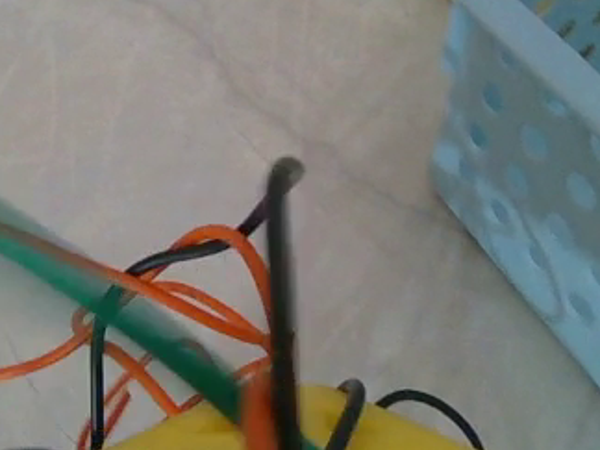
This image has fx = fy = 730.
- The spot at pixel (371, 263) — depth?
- 20.6 centimetres.
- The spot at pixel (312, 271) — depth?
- 20.4 centimetres.
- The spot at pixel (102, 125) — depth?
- 22.6 centimetres.
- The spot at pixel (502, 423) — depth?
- 18.5 centimetres.
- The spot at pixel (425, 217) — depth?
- 21.5 centimetres.
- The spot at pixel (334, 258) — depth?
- 20.6 centimetres.
